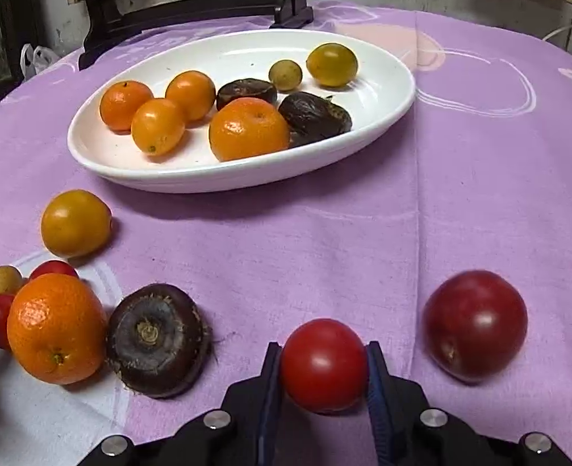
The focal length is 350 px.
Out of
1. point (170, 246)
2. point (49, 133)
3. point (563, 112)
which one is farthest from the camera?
point (49, 133)

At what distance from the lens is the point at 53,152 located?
0.261m

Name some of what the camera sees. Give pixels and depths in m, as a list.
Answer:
- dark red plum (475, 325): 0.095 m
- small red tomato (322, 363): 0.098 m
- dark brown fruit (155, 339): 0.115 m

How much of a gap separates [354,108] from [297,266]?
0.143 meters

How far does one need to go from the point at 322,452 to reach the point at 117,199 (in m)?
0.180

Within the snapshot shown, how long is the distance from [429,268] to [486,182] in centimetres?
7.7

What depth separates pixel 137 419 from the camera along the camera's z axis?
4.44 inches

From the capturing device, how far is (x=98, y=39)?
0.476 meters

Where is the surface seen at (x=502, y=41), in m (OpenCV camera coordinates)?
(0.280, -0.270, 0.354)

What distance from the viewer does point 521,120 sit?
0.725 ft

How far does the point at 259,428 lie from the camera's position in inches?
2.88

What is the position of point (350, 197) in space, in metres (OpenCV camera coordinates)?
(0.034, -0.019, 0.182)

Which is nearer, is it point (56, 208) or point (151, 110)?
point (56, 208)

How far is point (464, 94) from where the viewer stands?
0.821ft

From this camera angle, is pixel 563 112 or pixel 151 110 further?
pixel 563 112

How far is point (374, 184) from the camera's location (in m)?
0.187

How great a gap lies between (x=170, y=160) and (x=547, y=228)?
22.6 centimetres

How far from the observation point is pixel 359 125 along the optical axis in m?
0.219
